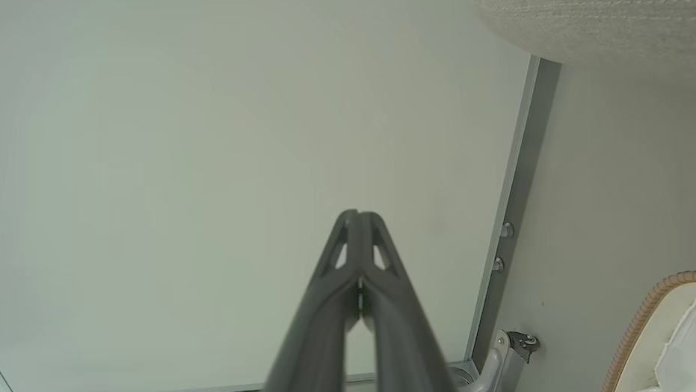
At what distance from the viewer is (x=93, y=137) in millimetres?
628

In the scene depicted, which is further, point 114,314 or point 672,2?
point 114,314

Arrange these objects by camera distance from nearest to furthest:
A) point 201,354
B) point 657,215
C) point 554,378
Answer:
point 657,215
point 554,378
point 201,354

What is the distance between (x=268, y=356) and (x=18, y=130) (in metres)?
0.70

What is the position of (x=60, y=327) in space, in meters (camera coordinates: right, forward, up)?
(-0.647, 0.808, -0.296)

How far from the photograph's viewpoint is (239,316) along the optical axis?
33.20 inches

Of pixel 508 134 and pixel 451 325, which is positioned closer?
pixel 508 134

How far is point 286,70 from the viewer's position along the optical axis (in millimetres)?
617

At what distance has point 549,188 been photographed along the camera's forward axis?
0.74 meters

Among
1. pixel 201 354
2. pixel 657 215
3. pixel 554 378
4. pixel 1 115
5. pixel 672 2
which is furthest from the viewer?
pixel 201 354

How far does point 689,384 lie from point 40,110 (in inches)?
38.37

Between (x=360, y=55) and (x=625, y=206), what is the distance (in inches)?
18.95

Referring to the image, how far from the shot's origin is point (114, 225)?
27.82 inches

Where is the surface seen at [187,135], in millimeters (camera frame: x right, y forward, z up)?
(-285, 646, 107)

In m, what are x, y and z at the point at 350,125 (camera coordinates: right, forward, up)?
(0.004, 0.671, 0.129)

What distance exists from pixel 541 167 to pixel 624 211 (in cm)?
22.1

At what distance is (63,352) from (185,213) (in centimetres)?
50.5

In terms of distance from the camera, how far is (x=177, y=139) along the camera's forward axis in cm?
64.6

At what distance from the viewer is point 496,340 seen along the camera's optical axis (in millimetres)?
813

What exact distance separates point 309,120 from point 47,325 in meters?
0.75

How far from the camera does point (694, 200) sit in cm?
45.2

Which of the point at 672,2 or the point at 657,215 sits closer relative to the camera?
the point at 672,2

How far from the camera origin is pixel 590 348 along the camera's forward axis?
2.091ft
